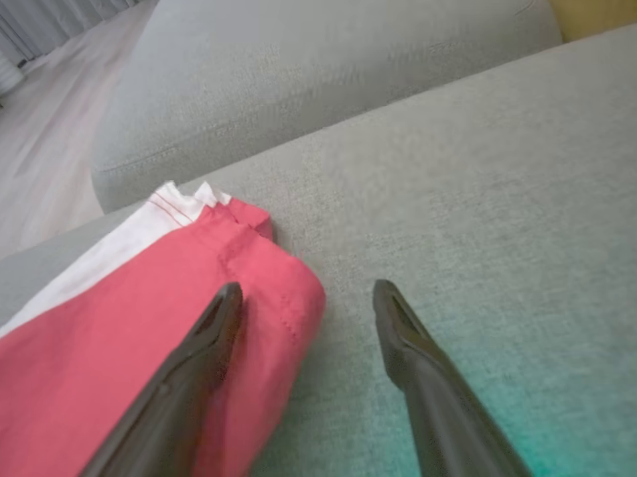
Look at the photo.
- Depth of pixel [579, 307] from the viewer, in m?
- 0.107 metres
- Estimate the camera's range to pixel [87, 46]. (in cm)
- 234.1 centimetres
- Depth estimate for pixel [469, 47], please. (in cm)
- 33.3 centimetres
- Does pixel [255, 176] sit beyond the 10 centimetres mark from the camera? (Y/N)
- Y
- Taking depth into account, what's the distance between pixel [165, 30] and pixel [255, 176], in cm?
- 44.6 centimetres
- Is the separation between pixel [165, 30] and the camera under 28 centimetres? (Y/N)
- N
